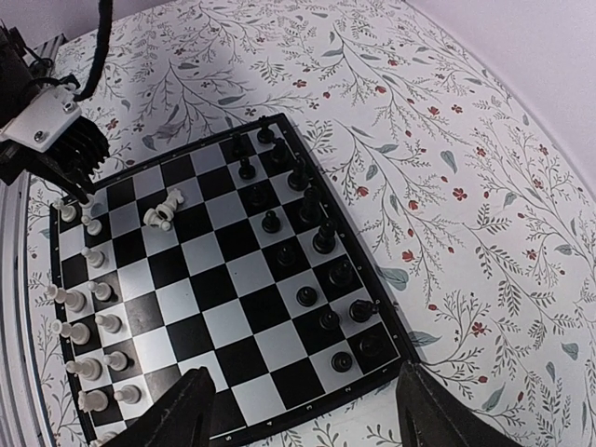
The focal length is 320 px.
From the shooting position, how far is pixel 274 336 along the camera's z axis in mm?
228

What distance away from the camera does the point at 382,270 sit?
27.1cm

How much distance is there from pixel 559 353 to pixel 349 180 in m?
0.291

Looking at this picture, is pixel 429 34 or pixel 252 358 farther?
pixel 429 34

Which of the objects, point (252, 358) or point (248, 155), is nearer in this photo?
point (252, 358)

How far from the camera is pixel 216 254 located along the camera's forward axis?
0.840ft

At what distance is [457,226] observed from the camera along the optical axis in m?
0.292

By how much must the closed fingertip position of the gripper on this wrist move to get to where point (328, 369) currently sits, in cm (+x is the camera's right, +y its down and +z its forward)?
(2.0, 5.8, 12.5)

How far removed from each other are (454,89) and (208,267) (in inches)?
15.71

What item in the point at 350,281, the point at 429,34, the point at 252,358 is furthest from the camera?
the point at 429,34

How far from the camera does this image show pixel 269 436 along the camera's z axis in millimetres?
195

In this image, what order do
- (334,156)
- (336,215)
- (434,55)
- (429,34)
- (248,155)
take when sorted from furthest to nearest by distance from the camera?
1. (429,34)
2. (434,55)
3. (334,156)
4. (248,155)
5. (336,215)

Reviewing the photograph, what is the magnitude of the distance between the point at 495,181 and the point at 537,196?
6.6 cm

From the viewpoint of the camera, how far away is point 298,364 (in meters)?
0.219

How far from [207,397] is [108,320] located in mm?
172

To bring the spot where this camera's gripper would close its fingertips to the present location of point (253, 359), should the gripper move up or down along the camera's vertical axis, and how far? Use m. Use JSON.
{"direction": "down", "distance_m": 0.051}

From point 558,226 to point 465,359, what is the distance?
213 millimetres

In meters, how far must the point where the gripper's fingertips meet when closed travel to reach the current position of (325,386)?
0.139

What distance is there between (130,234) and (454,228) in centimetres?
31.0

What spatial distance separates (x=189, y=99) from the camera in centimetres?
36.5

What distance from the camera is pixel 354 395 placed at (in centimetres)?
20.9

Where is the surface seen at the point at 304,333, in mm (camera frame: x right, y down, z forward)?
(4, 85, 229)

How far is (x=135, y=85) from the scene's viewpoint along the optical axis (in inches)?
15.06

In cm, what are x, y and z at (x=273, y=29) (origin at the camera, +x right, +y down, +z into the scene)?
(-4.2, -30.8, 44.6)

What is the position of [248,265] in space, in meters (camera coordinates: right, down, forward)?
(-0.041, 0.036, 0.253)

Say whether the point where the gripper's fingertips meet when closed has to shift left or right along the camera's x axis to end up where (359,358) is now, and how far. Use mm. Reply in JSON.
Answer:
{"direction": "right", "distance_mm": 44}
